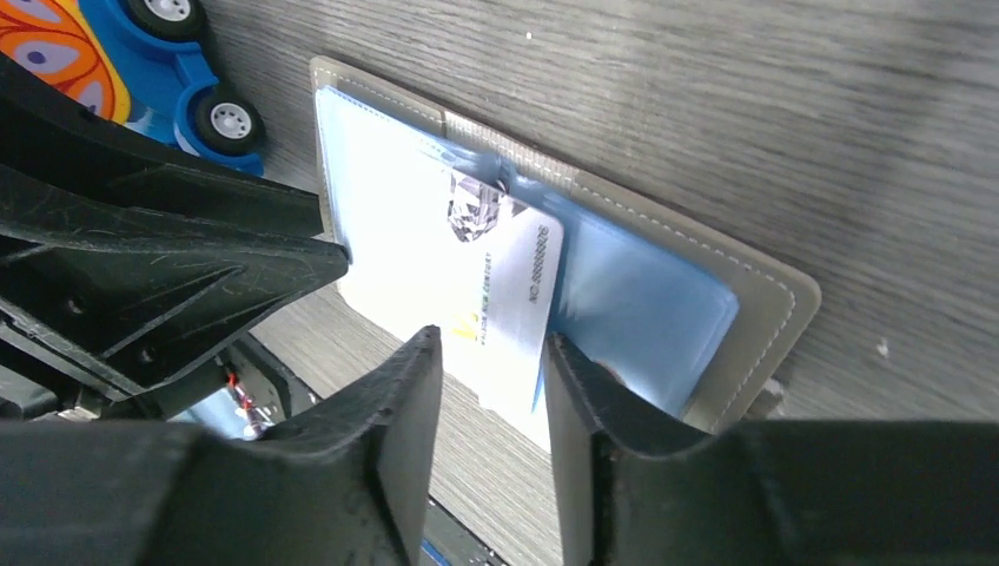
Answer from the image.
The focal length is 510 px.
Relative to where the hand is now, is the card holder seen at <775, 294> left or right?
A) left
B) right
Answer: B)
